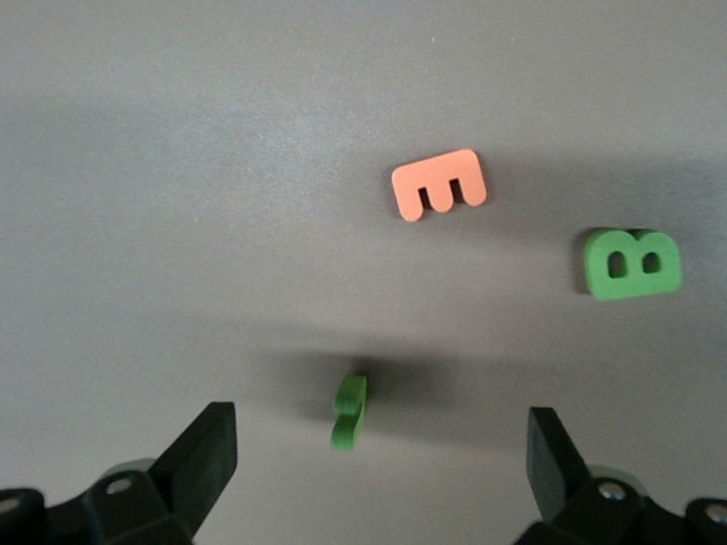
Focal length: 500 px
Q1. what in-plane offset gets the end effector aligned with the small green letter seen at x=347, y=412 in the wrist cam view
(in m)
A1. Left by 0.013 m and up by 0.001 m.

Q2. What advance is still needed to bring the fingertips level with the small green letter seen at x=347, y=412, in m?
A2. 0.013 m.

